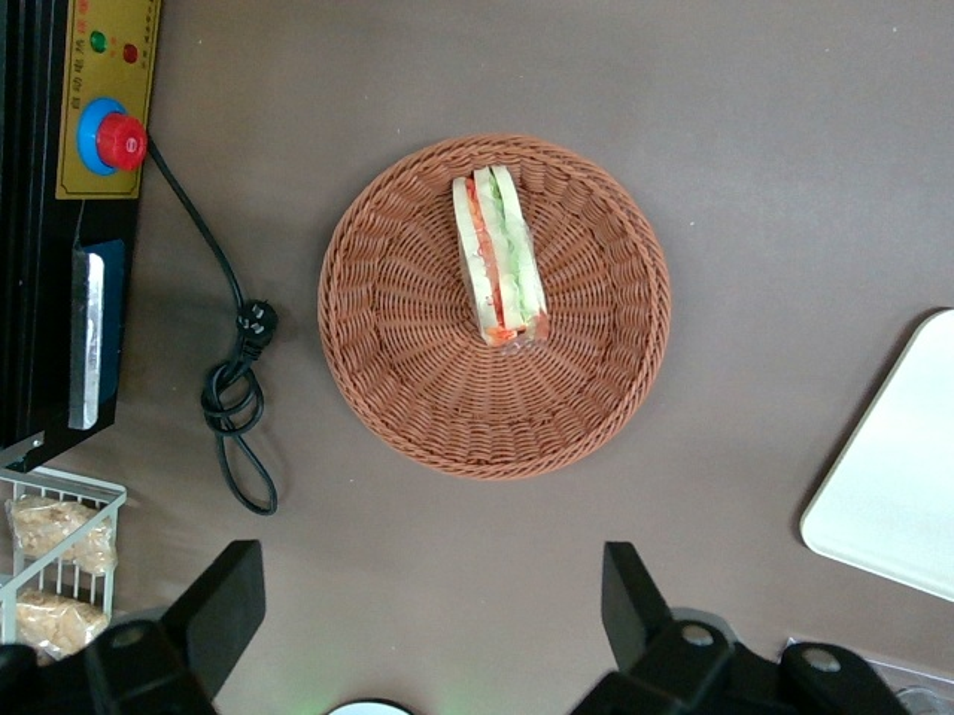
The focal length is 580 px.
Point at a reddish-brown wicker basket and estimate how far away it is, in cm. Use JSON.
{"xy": [403, 386], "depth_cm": 54.6}
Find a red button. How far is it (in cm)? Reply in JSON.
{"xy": [122, 142], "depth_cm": 44.5}
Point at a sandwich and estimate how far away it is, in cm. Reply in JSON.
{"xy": [501, 256], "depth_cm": 42.5}
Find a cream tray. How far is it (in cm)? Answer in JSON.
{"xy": [895, 490], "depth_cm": 55.9}
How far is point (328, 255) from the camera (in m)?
0.480
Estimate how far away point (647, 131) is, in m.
0.485
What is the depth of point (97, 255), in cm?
44.9
